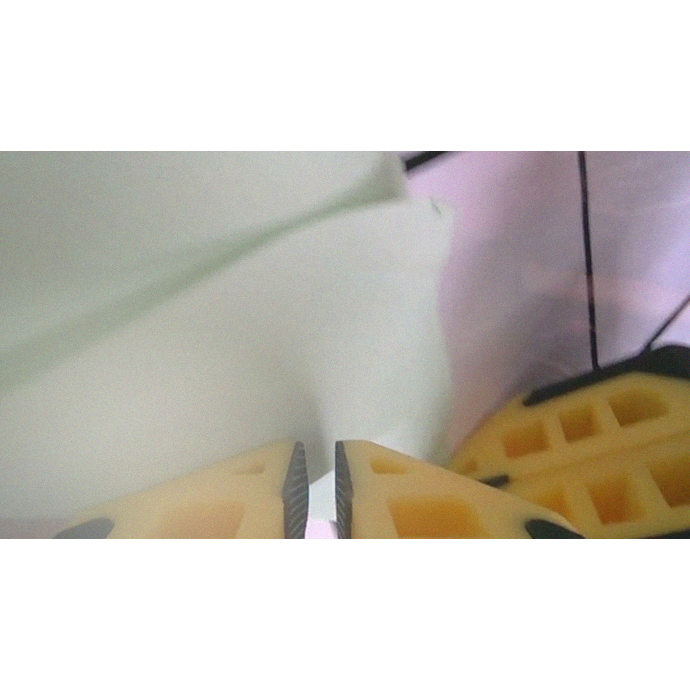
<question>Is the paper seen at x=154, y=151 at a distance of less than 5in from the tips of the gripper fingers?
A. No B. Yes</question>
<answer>B</answer>
